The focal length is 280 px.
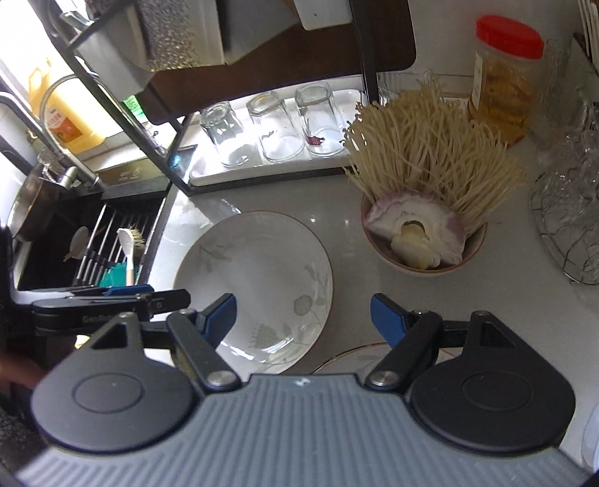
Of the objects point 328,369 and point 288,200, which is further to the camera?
point 288,200

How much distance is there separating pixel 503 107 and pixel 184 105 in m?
0.45

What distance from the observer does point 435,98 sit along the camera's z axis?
20.4 cm

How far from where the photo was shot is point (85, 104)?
18.31 inches

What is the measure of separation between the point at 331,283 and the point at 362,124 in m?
0.14

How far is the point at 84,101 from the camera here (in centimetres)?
46.2

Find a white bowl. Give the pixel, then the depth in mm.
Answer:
(400,262), 218 mm

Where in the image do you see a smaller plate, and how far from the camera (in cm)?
[359,358], 22.2 cm

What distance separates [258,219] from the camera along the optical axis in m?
0.31

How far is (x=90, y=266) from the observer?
467 mm

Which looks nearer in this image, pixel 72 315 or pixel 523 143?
pixel 72 315

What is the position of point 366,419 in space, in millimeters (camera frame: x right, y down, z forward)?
(12, 36, 42)

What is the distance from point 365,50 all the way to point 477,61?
0.19 metres

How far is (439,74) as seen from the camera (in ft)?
1.11

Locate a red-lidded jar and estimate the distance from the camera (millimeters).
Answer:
(502, 79), 234 millimeters

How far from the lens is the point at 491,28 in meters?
0.20

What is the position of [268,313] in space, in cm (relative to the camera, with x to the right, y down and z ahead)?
(-3.5, 8.8, 28.2)

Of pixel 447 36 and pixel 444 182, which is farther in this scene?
pixel 447 36

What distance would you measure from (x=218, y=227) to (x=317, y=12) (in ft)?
0.83

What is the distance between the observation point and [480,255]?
25.4 cm
